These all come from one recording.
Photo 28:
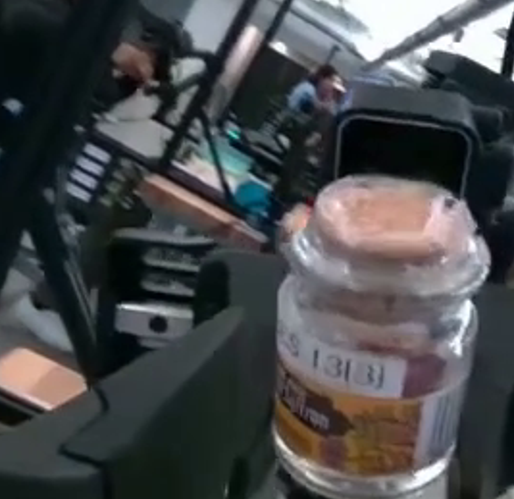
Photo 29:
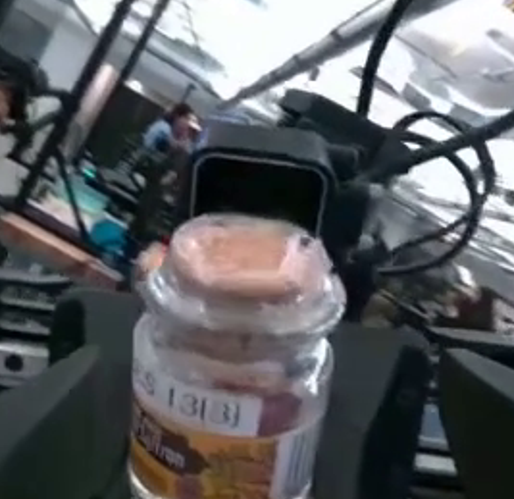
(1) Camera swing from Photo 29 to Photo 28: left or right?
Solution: left
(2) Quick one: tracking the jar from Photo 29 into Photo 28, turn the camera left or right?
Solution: right
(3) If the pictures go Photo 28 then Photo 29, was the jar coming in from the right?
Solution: yes
